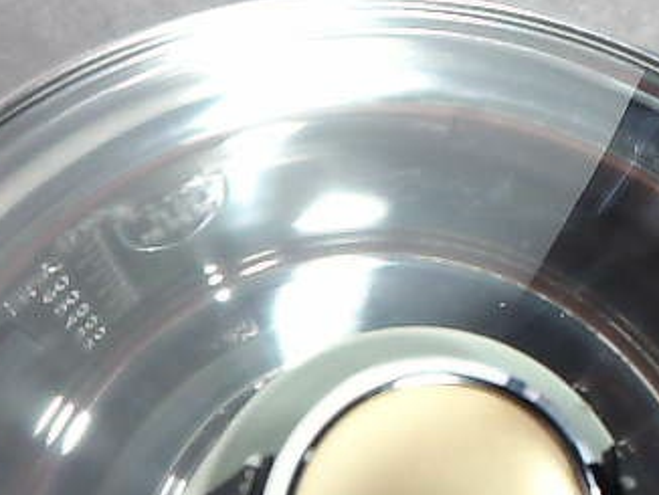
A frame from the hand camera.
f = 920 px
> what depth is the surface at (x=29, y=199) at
Close to 18.3 cm.
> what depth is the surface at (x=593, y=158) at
Close to 19.5 cm.
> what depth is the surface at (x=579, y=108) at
Close to 19.3 cm.
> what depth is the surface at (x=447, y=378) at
Close to 11.3 cm.
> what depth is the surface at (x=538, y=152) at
Close to 19.5 cm.
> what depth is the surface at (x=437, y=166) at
Close to 19.7 cm.
